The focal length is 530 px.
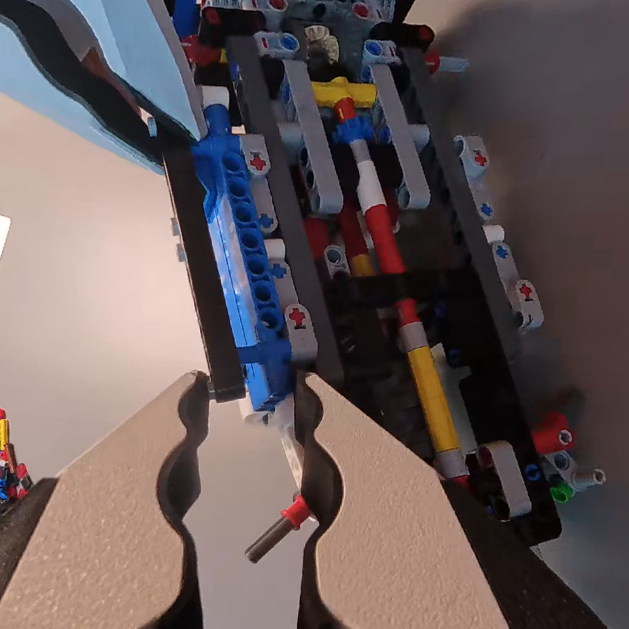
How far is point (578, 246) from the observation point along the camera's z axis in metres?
0.21

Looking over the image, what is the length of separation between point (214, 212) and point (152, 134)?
27 millimetres

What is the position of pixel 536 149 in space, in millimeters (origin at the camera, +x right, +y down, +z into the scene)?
(81, -57, 230)

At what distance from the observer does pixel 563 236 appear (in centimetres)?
21.5

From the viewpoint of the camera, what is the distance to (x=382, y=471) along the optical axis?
96 mm

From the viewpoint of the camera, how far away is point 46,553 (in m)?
0.07

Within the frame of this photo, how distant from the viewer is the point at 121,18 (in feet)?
0.46

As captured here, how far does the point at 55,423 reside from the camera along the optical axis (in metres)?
0.33

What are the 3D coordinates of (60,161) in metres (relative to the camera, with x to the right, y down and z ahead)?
(-0.189, -0.105, 0.397)

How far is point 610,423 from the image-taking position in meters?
0.19

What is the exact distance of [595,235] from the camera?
0.21m

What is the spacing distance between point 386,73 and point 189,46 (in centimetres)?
6.7

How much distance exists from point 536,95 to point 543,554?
17.3 cm

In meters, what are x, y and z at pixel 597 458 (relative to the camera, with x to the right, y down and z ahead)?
(0.095, 0.052, 0.186)

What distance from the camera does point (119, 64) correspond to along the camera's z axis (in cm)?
14.3
